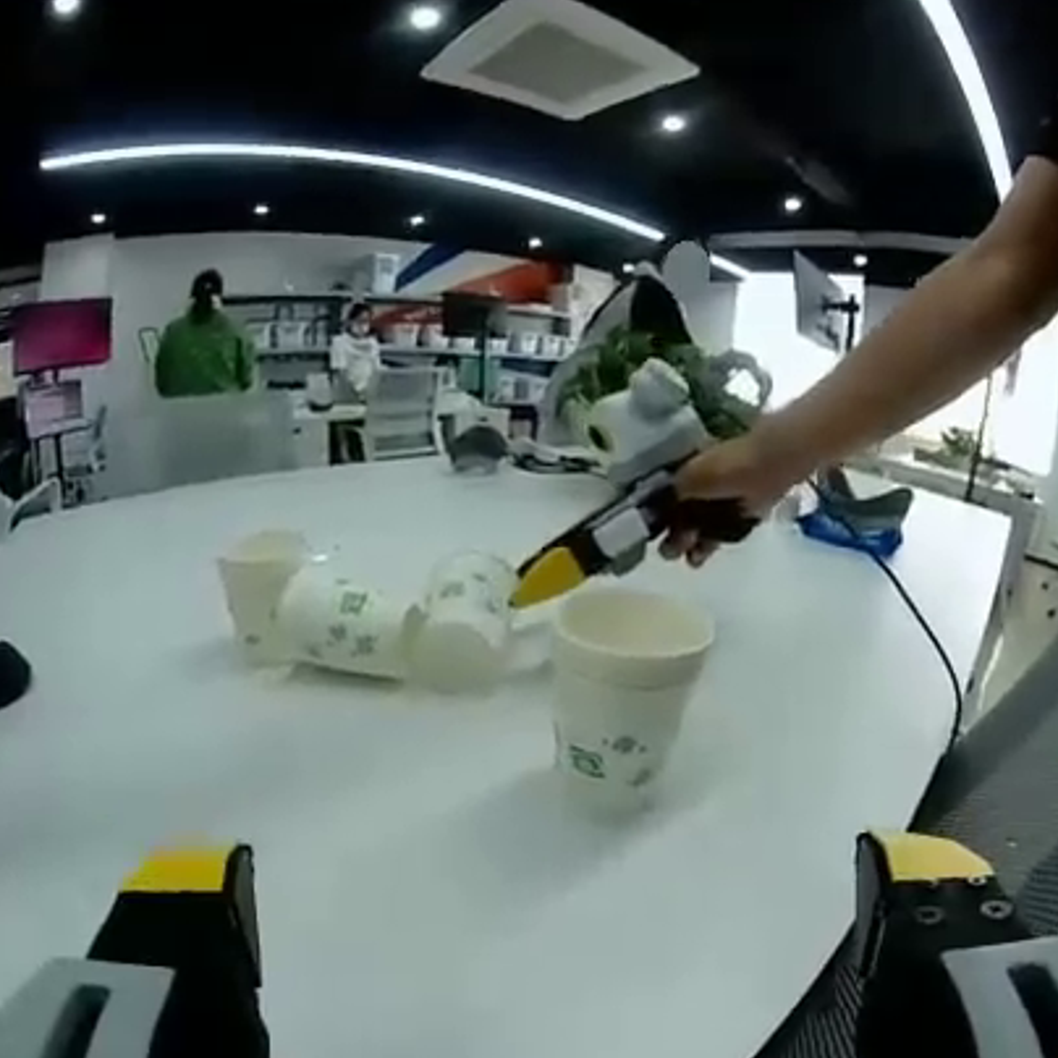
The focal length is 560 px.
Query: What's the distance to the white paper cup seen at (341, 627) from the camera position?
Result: 33.1cm
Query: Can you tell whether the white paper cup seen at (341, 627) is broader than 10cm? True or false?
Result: false
